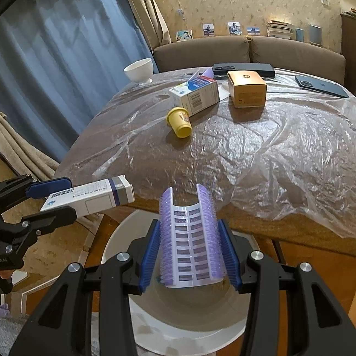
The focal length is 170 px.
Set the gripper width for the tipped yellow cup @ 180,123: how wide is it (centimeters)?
3.4
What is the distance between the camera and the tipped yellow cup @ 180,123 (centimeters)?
23.9
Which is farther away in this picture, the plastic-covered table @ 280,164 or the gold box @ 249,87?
gold box
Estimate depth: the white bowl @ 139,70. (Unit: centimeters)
37.4
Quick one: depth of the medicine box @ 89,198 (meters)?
0.116
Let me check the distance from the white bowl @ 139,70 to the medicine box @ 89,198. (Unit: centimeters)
42.1
